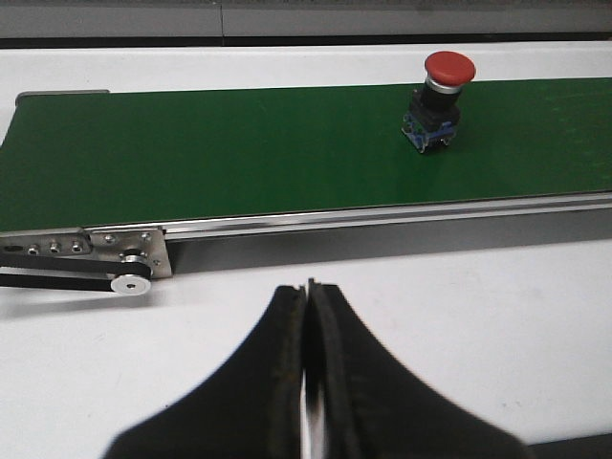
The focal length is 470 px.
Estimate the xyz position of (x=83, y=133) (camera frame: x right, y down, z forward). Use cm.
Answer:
(-18.4, -6.2, 38.9)

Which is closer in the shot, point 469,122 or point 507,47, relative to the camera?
point 469,122

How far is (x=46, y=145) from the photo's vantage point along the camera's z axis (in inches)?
14.88

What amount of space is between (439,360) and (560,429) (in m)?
0.091

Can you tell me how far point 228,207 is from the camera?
350 mm

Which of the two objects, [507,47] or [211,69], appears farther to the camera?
[507,47]

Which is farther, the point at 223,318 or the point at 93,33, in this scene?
the point at 93,33

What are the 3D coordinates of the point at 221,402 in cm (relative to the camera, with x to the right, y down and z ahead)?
(-1.2, 2.7, 6.7)

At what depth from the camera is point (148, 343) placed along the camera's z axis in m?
0.352

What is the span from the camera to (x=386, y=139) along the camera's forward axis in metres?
0.404

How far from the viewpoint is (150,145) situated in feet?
1.261

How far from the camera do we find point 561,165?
0.395 metres

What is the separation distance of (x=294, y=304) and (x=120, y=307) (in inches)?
11.98

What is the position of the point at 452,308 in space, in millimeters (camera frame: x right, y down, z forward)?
(119, 82, 385)

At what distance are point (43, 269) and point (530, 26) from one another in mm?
641

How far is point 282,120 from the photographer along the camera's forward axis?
16.23 inches

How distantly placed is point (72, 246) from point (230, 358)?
0.959 ft

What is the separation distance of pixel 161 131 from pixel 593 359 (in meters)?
0.389

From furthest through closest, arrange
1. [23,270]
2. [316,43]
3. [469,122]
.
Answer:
[316,43] → [469,122] → [23,270]

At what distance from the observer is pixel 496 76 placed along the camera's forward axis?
1.942 ft

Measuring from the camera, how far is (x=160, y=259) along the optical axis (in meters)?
0.365

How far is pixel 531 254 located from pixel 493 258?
36 mm

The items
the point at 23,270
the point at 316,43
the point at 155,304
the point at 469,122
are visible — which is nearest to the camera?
the point at 23,270
